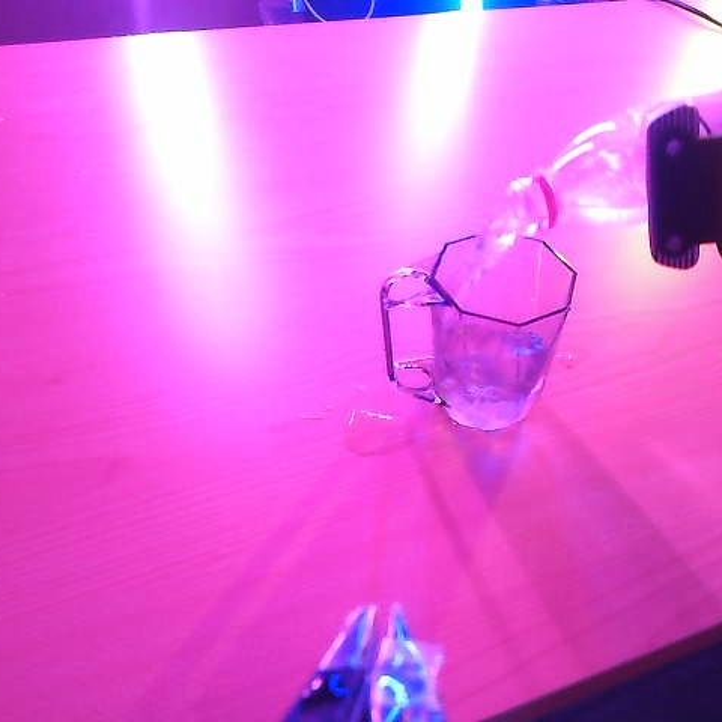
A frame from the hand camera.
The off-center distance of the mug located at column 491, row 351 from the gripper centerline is three centimetres right.
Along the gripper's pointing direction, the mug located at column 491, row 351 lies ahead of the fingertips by twenty-six centimetres.
